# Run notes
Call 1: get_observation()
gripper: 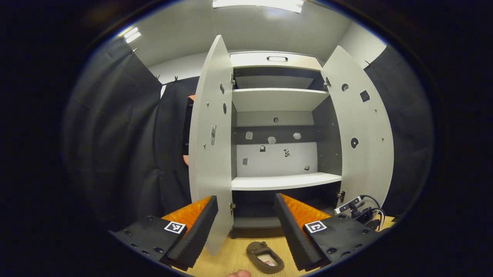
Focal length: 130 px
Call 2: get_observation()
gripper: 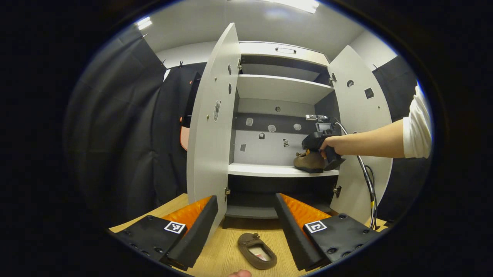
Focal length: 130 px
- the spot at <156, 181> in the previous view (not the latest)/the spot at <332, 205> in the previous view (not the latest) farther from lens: the spot at <156, 181> in the previous view (not the latest)
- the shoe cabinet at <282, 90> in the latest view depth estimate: 64 centimeters
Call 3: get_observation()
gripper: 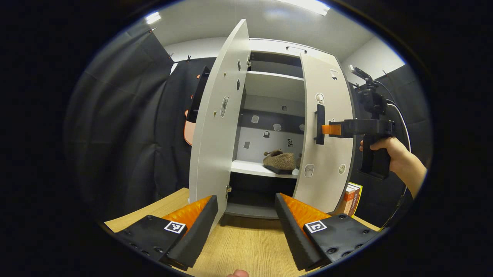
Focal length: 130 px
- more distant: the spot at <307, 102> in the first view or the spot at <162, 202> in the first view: the spot at <162, 202> in the first view
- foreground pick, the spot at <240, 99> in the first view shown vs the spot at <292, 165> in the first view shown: the spot at <240, 99> in the first view shown
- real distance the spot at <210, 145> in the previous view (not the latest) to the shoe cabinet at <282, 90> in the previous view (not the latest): 58 centimeters
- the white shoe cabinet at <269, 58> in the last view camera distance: 50 centimeters
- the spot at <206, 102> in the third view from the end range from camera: 26 centimeters
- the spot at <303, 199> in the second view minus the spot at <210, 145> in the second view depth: 27 centimeters
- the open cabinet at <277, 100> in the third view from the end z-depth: 66 centimeters
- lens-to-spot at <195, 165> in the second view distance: 21 centimeters
